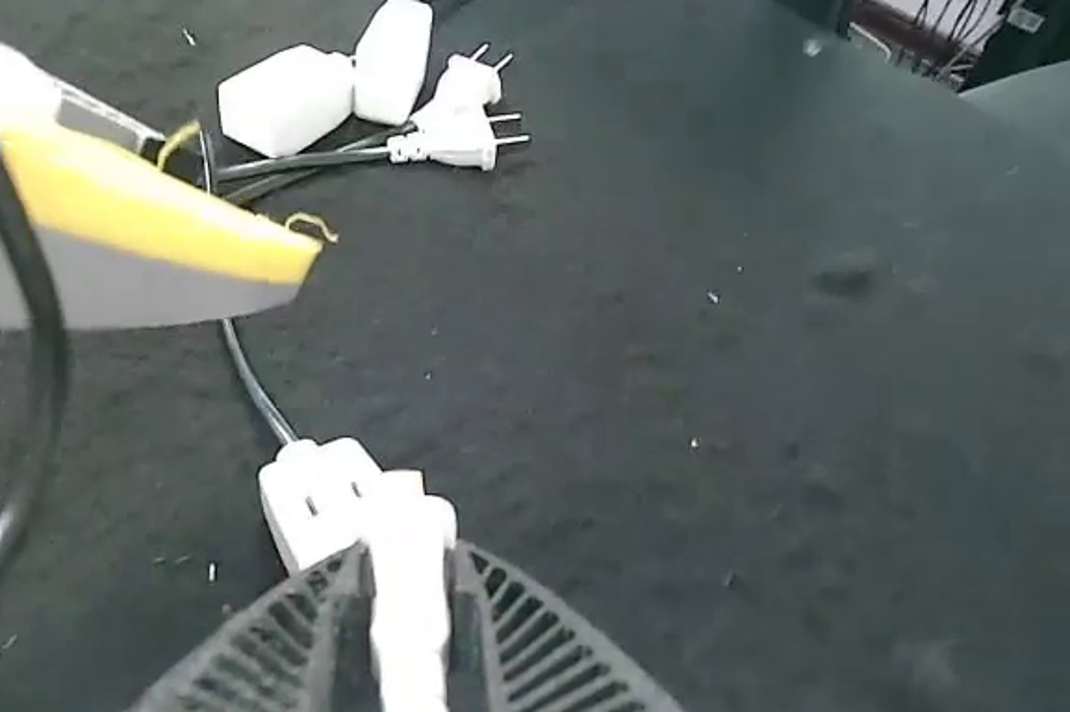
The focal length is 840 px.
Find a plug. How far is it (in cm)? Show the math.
Pixel: (462, 139)
Opposite edges: (408, 133), (520, 143)
Size in pixels = sqrt((520 - 408)^2 + (143 - 133)^2) = 112 px
Actual size: about 3.9 cm
Distance = focal length * actual size / size in pixels = 840 * 3.9 / 112 = 29.2 cm
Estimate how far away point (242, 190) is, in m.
0.271
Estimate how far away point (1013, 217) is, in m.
0.301
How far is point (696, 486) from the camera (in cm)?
22.8
